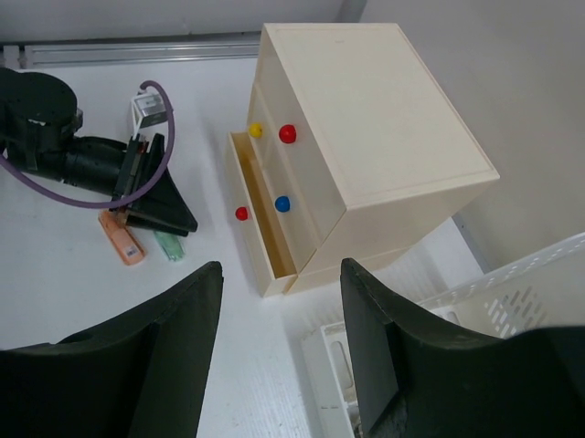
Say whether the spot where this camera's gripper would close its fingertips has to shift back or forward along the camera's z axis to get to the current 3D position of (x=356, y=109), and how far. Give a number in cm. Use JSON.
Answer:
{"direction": "forward", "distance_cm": 19.4}

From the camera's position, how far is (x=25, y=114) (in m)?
0.319

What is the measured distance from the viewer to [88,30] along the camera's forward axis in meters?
0.684

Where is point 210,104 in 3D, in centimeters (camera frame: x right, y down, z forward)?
(-14.3, -20.1, 61.8)

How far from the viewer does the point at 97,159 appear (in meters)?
0.385

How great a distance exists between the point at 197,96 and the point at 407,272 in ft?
1.488

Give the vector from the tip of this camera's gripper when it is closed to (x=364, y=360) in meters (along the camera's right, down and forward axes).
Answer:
(0.025, 0.020, -0.049)

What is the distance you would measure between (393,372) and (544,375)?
4.1 cm

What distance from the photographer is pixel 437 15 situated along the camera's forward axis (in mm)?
602

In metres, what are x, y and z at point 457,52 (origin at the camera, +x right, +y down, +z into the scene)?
(0.264, -0.274, 0.579)

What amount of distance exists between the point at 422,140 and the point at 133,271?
374 mm

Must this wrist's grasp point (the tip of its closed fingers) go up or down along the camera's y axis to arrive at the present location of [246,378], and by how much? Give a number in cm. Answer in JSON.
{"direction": "down", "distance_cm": 17.0}

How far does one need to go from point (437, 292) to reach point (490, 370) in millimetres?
548

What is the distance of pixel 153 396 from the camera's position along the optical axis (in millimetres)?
76

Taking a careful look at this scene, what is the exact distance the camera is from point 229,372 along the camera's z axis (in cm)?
43.2

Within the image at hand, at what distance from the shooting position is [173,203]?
0.432 meters

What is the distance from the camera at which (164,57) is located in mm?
653

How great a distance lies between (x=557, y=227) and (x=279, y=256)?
0.380 meters

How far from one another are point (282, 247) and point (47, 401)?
412mm

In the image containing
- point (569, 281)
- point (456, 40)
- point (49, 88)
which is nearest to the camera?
point (49, 88)

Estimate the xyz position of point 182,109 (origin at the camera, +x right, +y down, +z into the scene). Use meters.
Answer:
(-0.186, -0.188, 0.599)

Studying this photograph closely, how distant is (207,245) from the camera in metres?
0.499

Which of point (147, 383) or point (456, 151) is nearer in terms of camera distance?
point (147, 383)

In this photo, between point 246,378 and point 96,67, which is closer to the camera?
point 246,378

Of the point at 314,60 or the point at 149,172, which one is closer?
the point at 314,60

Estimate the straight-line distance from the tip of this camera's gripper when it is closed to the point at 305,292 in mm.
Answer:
361

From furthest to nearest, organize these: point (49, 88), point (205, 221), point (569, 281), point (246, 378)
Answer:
1. point (205, 221)
2. point (246, 378)
3. point (569, 281)
4. point (49, 88)
